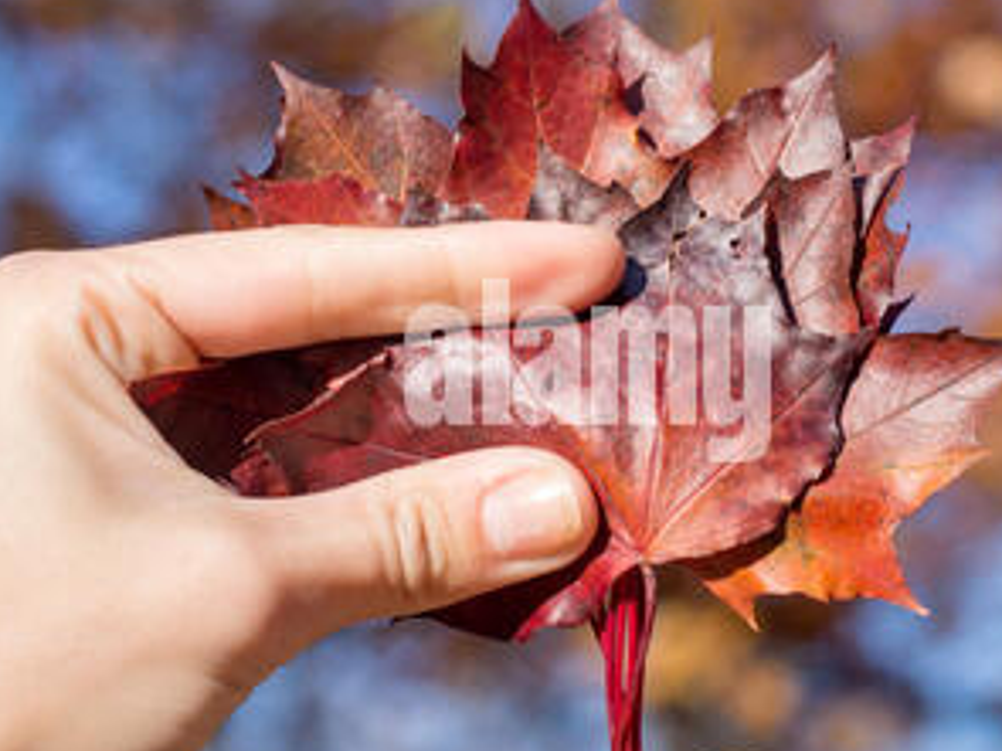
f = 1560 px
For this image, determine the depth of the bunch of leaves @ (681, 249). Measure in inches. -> Roughly 9.0 inches from the viewpoint.
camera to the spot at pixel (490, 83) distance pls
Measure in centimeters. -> The camera is 24.6 centimeters from the spot at pixel (490, 83).
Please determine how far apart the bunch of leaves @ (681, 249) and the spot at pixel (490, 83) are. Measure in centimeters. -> I'd say 4.4 centimeters.
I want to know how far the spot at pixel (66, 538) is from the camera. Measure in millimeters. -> About 246 millimeters.
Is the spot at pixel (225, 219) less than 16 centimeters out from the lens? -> Nope
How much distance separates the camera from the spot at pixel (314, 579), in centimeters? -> I'd estimate 24.8 centimeters.
